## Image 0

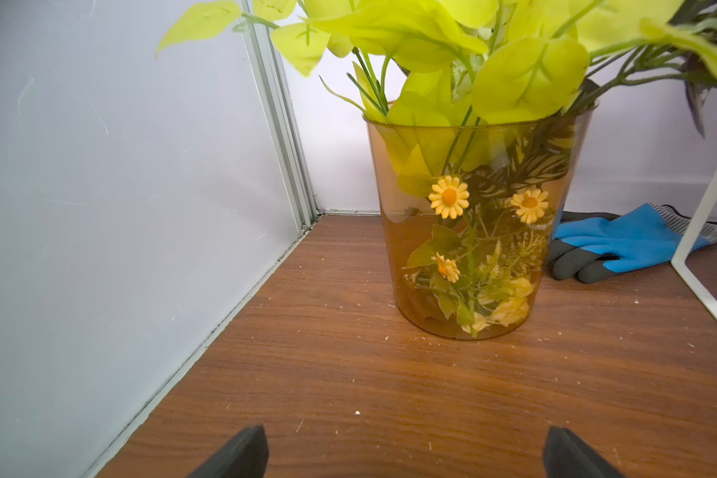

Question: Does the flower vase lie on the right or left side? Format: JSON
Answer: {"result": "right"}

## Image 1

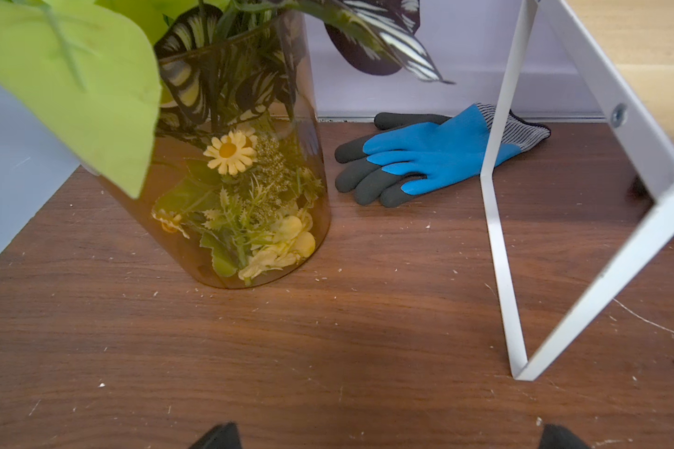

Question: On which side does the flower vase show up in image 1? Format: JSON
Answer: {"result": "left"}

